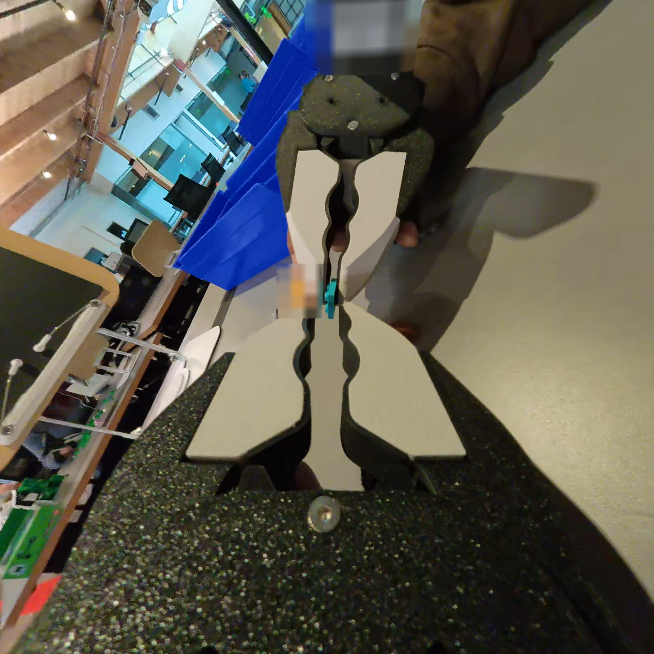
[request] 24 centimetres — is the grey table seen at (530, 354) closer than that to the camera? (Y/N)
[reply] Y
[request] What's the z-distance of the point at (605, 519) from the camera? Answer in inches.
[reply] Its depth is about 3.7 inches.
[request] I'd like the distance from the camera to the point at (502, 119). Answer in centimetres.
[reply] Roughly 22.9 centimetres from the viewpoint.
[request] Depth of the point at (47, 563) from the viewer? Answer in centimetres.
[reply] Close to 112.5 centimetres.
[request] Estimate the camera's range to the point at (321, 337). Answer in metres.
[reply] Its depth is about 0.259 metres.
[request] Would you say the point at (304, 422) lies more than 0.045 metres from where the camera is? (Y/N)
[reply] Y
